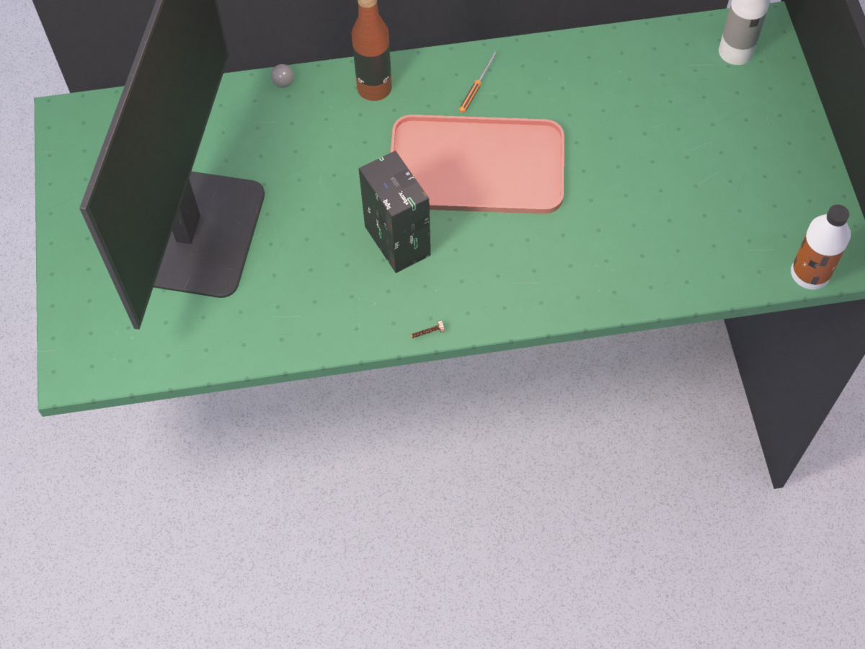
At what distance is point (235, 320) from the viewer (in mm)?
2023

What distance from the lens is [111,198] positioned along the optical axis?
1.66 metres

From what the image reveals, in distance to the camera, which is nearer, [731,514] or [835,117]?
[835,117]

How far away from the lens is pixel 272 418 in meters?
2.87

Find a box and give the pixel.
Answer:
(396, 211)

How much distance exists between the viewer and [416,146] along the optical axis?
7.122 ft

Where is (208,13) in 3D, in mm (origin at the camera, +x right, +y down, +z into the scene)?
(-333, -463, 1947)

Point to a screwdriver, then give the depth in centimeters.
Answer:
[474, 88], 221.4 centimeters

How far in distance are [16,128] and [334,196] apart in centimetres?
144.3

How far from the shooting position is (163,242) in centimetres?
190.5

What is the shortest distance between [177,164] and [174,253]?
0.20m

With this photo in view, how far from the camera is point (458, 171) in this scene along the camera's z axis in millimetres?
2146

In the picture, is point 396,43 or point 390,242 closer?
point 390,242

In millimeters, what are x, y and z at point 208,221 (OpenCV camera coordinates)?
(-359, -165, 2097)

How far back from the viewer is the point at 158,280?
6.715 feet

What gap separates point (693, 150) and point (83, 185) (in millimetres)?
1005

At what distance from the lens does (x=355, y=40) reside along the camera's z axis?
2.10 meters

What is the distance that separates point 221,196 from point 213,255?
112mm

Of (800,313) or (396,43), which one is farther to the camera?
(396,43)
